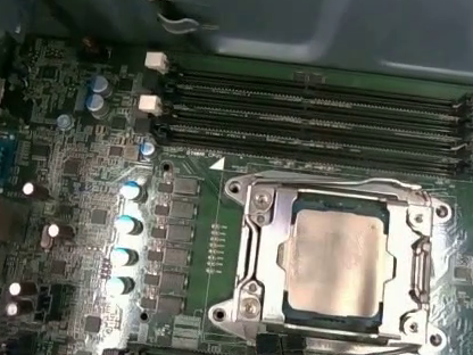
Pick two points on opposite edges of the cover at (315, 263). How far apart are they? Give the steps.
True span ≈ 8.3 cm
Edge pixels: (238, 257), (430, 272)
Apparent span = sqrt((430 - 238)^2 + (272 - 257)^2) = 193 px
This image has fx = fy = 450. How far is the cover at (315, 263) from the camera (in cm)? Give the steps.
Distance from the camera = focal length * true span / apparent span = 450 * 8.3 / 193 = 19.4 cm
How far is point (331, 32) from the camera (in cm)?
19.0
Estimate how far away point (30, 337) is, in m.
0.19
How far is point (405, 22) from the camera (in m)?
0.17
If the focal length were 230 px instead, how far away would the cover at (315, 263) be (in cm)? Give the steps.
Distance from the camera = focal length * true span / apparent span = 230 * 8.3 / 193 = 9.9 cm
